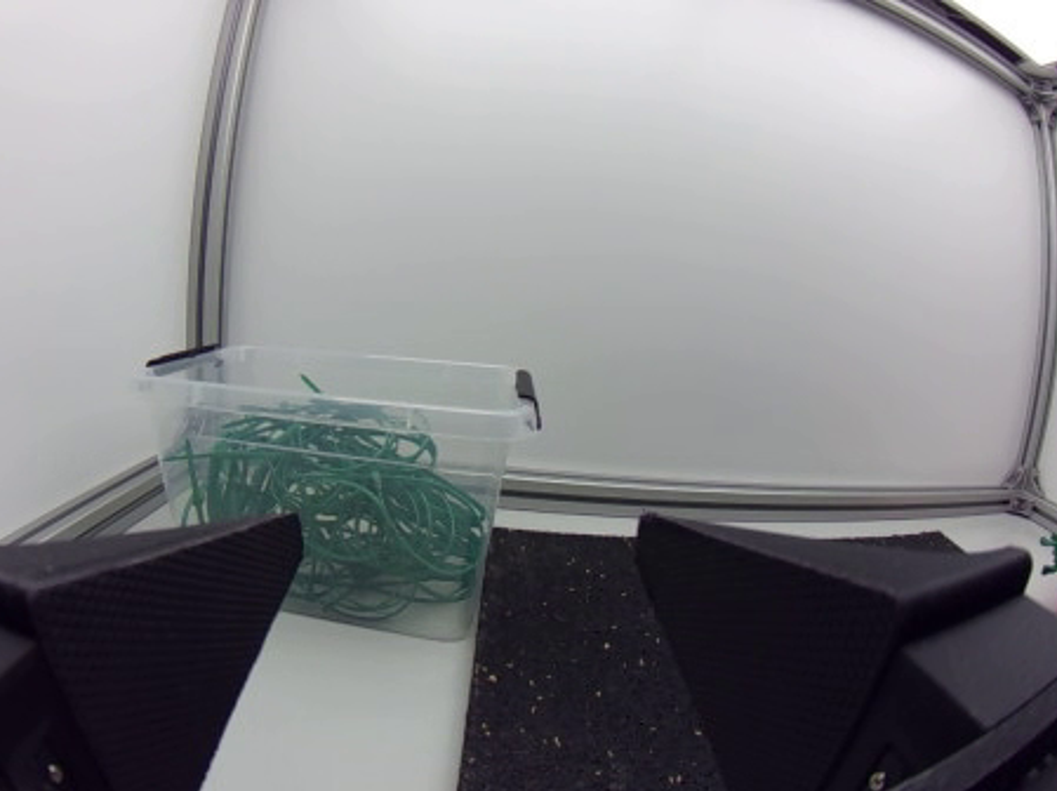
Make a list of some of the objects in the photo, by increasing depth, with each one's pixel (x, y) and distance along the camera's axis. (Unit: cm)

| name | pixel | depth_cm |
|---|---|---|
| clear plastic bin | [391, 469] | 31.7 |
| green cable | [384, 533] | 33.2 |

